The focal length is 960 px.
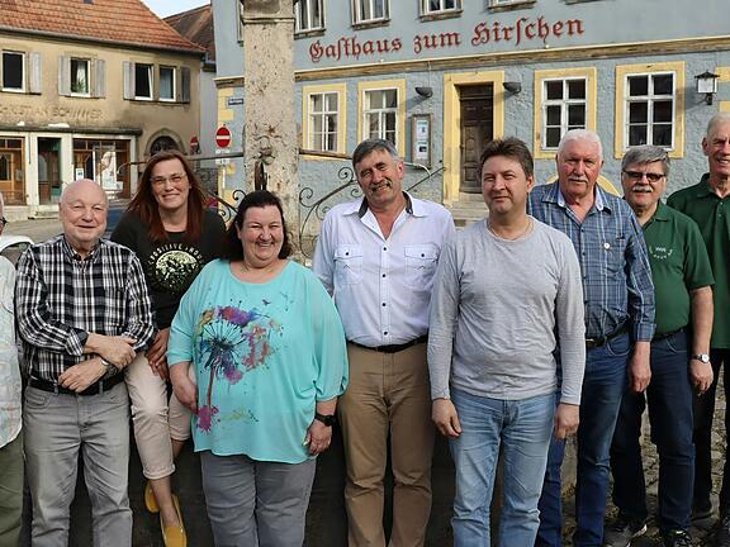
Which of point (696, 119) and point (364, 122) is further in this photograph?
point (364, 122)

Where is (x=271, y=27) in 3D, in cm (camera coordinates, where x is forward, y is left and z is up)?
(580, 57, 150)

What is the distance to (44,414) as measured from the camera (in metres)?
3.53

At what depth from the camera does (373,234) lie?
12.5 feet

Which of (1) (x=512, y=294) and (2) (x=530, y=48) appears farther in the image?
(2) (x=530, y=48)

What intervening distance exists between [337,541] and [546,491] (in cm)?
92

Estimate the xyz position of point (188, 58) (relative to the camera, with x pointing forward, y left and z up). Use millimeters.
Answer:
(31891, 5898, 7166)

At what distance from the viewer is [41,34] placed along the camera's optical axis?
28.4m

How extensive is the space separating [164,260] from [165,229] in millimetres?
143

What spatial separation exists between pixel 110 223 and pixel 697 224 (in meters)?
9.76

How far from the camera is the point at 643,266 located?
388cm

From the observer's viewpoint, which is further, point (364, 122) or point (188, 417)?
point (364, 122)

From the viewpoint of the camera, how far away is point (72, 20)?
97.0 feet

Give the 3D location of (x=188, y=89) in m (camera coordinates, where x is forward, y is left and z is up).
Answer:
(31.78, 5.88, 6.13)

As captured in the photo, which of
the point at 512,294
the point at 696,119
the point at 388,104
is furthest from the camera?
the point at 388,104

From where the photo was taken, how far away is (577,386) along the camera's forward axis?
3.56 m

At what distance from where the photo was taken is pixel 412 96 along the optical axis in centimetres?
2060

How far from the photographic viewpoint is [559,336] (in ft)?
11.7

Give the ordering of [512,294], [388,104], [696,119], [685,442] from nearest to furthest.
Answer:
1. [512,294]
2. [685,442]
3. [696,119]
4. [388,104]

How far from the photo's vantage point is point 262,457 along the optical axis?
3.48 meters

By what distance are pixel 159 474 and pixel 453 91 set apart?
1714 cm

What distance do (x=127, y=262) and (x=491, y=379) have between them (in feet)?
4.69

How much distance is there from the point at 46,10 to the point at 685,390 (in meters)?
28.6
